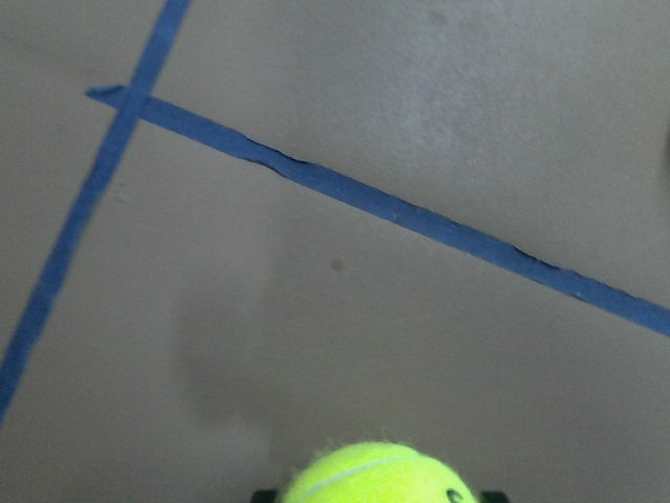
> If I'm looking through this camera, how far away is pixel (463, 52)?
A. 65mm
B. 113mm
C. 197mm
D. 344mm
C
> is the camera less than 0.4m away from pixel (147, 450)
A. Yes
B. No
A
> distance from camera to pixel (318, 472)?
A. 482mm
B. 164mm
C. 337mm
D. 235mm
B
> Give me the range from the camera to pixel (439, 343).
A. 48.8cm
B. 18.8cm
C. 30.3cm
B
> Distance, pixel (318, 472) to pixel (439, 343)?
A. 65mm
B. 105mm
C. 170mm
A
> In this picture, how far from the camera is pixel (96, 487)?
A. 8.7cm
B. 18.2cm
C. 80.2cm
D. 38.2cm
B
